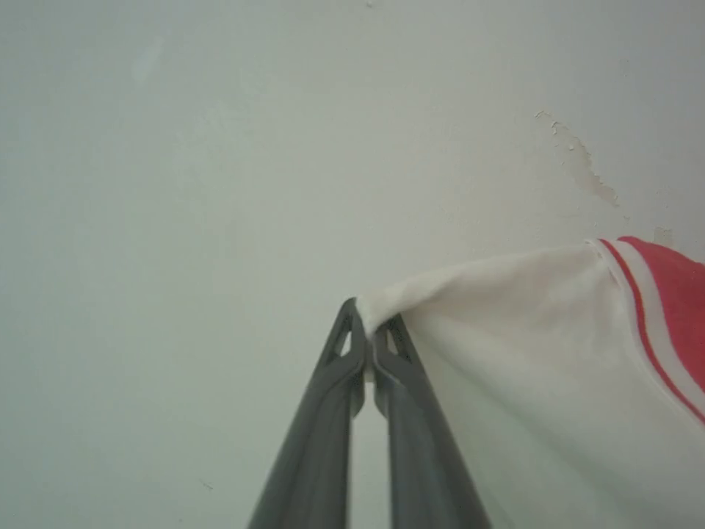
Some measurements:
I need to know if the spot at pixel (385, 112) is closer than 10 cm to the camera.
no
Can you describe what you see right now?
My dark gripper is holding the edge of a white cloth with red trim in front of a pale, plain surface with some peeling patches.
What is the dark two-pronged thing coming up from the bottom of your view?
It's my gripper, with its two fingers closed together at the tips.
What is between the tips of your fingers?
A corner of the white fabric is pinched between my fingertips.
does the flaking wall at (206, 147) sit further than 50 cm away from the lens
no
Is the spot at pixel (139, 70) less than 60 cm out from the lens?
yes
